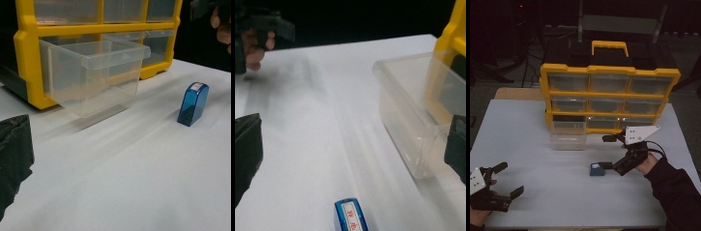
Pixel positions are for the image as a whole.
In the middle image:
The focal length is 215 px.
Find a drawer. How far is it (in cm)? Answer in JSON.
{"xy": [414, 108], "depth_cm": 18.2}
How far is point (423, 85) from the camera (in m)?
0.285
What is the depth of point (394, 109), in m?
0.240
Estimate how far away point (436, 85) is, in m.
0.263
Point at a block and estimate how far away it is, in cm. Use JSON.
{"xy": [350, 215], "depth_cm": 15.9}
